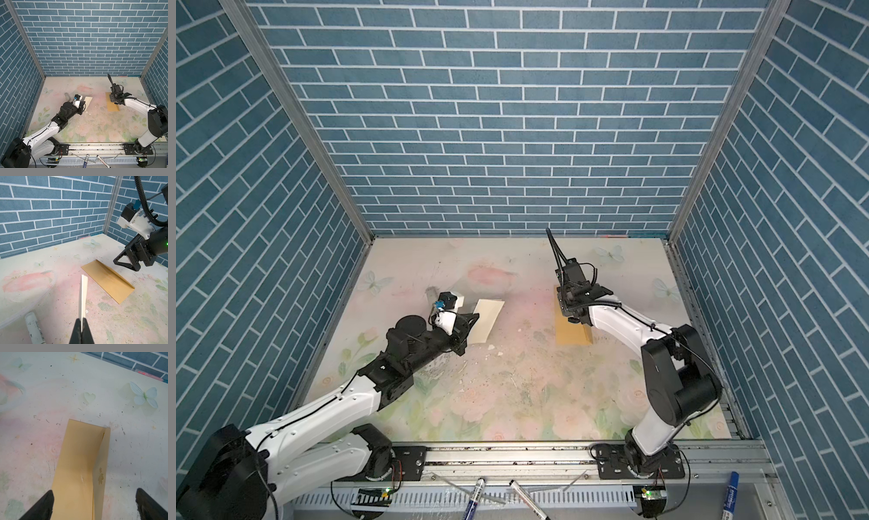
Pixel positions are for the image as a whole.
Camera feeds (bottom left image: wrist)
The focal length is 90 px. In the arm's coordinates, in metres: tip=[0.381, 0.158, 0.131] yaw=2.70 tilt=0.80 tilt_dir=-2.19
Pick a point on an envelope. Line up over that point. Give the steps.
Envelope: pixel (79, 450)
Where the gripper would land: (83, 482)
Error right in the picture ≈ -0.011 m
Error up in the picture ≈ 0.066 m
Picture right, in the arm's axes = (cos(yaw), sin(yaw)) = (cos(2.70), sin(2.70)) = (-0.904, 0.427)
Picture up, in the arm's axes = (-sin(yaw), cos(yaw)) = (-0.427, -0.904)
Move = error right · picture right + error up · picture up = -0.011 · (-0.904, 0.427) + 0.066 · (-0.427, -0.904) = (-0.018, -0.064) m
Target = tip + move = (0.381, 0.158) + (-0.018, -0.064) = (0.363, 0.094) m
Distance to move = √((-0.018)² + (-0.064)²) = 0.066 m
Lined up before the move (within 0.02 m)? 0.066 ≥ 0.02, so no
